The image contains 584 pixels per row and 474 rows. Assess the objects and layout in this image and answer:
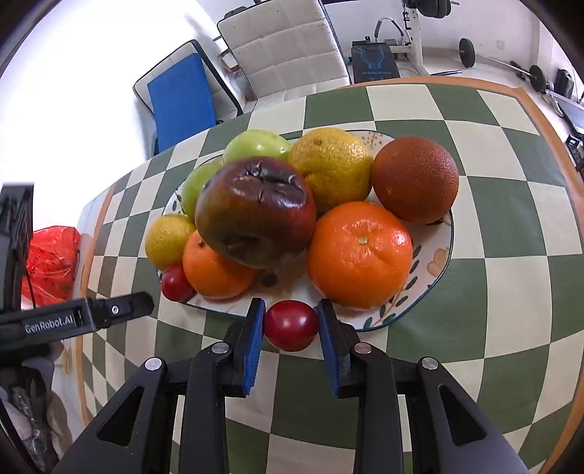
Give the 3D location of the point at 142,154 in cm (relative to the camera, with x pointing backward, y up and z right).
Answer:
(-83.0, 44.3, -70.0)

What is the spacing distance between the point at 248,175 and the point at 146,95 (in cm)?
114.9

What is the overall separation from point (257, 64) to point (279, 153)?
0.846 metres

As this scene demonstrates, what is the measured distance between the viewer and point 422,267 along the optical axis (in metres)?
0.127

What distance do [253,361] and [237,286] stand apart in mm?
82

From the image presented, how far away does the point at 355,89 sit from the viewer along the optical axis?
0.226 m

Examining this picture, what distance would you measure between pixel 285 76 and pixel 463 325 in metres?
0.966

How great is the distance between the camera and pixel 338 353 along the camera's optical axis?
2.82 inches

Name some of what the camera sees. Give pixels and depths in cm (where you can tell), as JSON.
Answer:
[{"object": "red cherry tomato", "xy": [291, 325], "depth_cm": 10.5}, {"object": "crumpled red plastic bag", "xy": [51, 263]}, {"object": "patterned plate", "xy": [436, 255], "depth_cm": 12.1}]

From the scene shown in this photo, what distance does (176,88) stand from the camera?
654 mm

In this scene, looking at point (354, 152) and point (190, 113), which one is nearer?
point (354, 152)

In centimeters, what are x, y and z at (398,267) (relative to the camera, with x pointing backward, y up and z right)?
(-10.5, -1.0, 5.5)

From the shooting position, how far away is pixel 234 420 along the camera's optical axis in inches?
6.06

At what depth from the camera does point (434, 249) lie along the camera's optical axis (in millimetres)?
124

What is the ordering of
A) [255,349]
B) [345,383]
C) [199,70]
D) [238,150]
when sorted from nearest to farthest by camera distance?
1. [345,383]
2. [255,349]
3. [238,150]
4. [199,70]

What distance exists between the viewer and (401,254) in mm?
106

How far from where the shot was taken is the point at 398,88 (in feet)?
0.668

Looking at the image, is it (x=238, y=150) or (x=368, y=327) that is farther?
(x=238, y=150)
